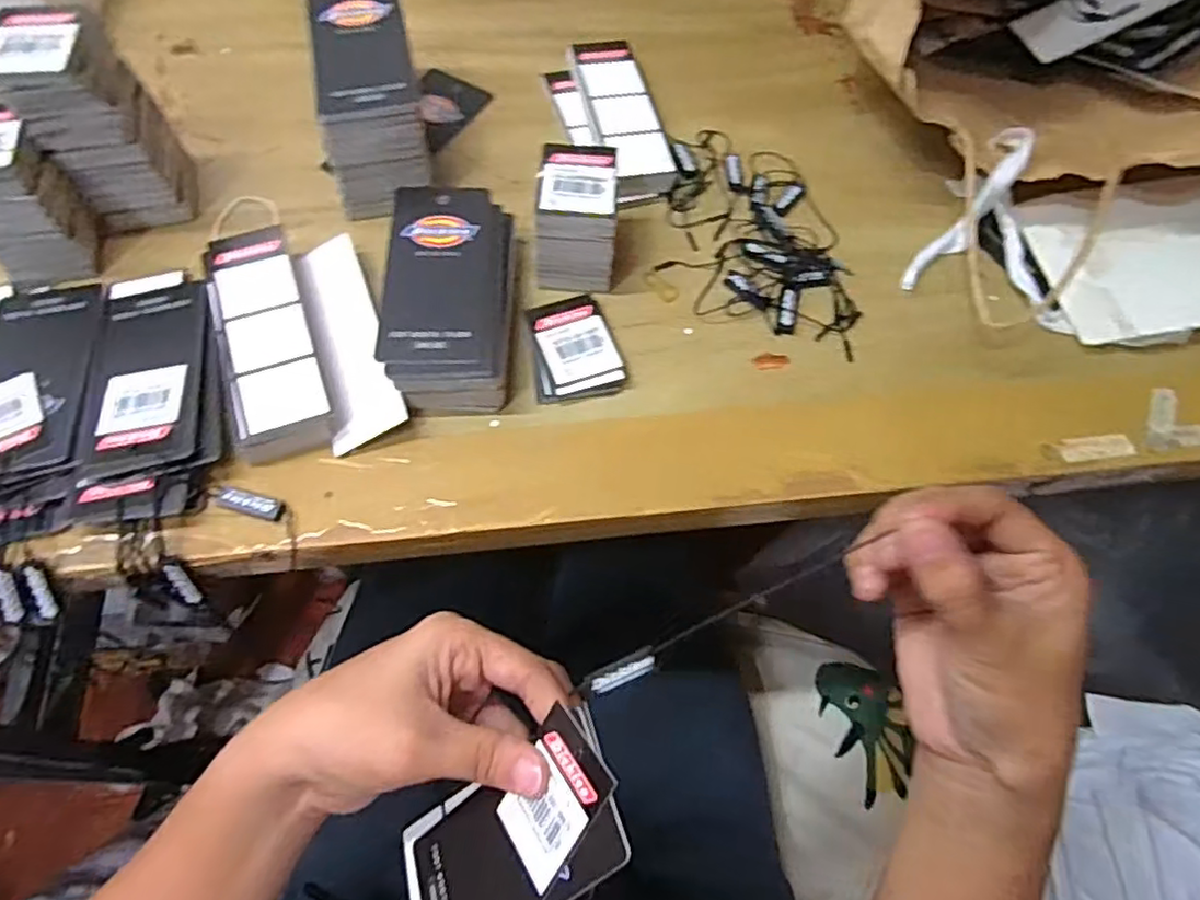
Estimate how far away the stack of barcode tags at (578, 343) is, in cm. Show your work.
Edge pixels: (569, 298), (584, 399)
Actual size ~ 5.1 cm
Size in pixels = sqrt((584 - 569)**2 + (399 - 298)**2) = 102 px
Focal length ~ 720 px
Distance = focal length * actual size / size in pixels = 720 * 5.1 / 102 = 36.0 cm
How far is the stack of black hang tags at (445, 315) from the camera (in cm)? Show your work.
Edge pixels: (455, 188), (439, 415)
Actual size ~ 11.4 cm
Size in pixels = sqrt((455 - 439)**2 + (415 - 188)**2) = 228 px
Distance = focal length * actual size / size in pixels = 720 * 11.4 / 228 = 36.0 cm
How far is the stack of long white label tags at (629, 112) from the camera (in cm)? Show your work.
Edge pixels: (595, 42), (652, 199)
Actual size ~ 10.0 cm
Size in pixels = sqrt((652 - 595)**2 + (199 - 42)**2) = 167 px
Distance = focal length * actual size / size in pixels = 720 * 10.0 / 167 = 43.1 cm
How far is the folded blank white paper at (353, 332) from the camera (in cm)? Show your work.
Edge pixels: (314, 248), (374, 440)
Actual size ~ 9.9 cm
Size in pixels = sqrt((374 - 314)**2 + (440 - 248)**2) = 201 px
Distance = focal length * actual size / size in pixels = 720 * 9.9 / 201 = 35.5 cm
